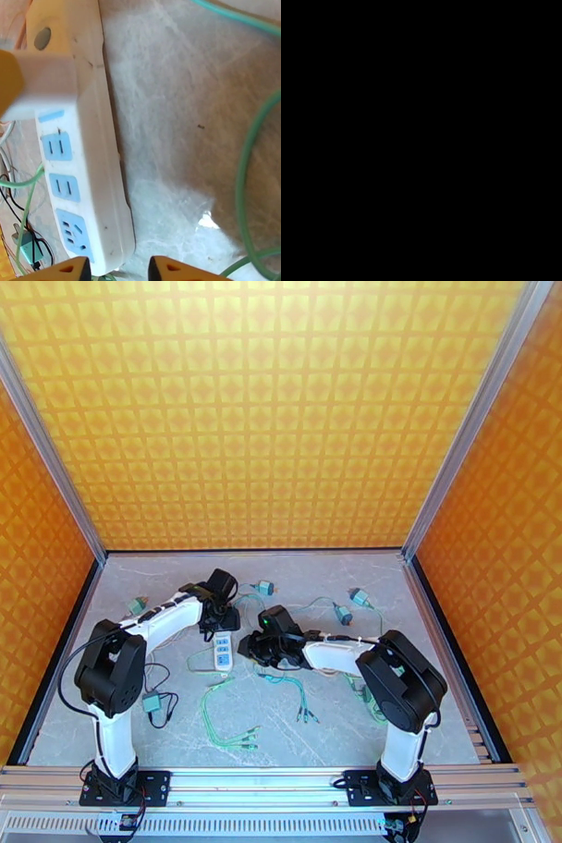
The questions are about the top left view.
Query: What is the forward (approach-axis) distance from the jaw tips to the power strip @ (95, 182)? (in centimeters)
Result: 4.2 centimeters forward.
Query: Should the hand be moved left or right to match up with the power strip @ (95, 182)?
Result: Going by the photo, left.
